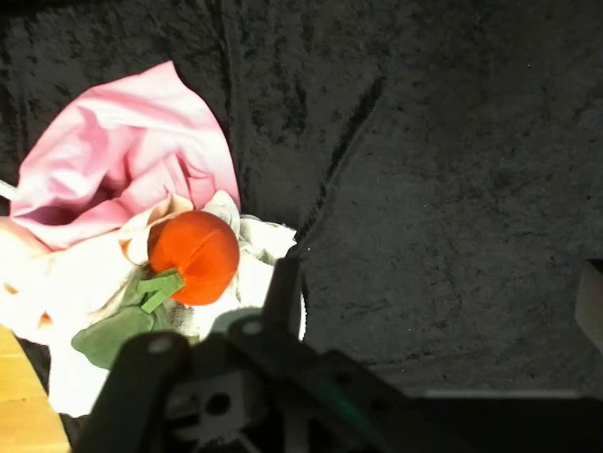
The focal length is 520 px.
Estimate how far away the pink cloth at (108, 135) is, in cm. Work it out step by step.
Physical span ≈ 12.6 cm
Opposite edges: (96, 87), (129, 219)
Span in the image = √((129 - 96)² + (219 - 87)²) = 136 px
Distance from the camera = focal length × physical span / span in the image = 520 × 12.6 / 136 = 48.2 cm
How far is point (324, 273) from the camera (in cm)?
56.8
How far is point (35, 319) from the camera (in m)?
0.469
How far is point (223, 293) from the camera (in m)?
0.471
